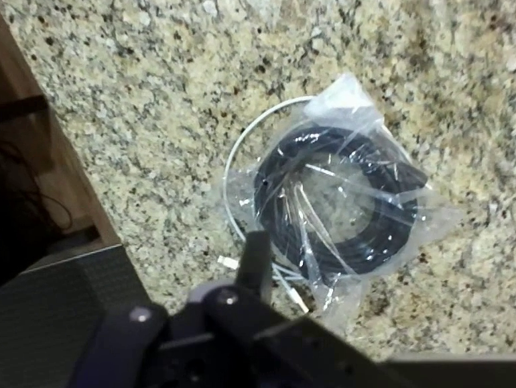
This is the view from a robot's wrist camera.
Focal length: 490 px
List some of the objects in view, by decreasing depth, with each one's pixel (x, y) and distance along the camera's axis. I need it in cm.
clear plastic bag: [341, 205]; 41.7 cm
black coiled cable: [388, 229]; 41.1 cm

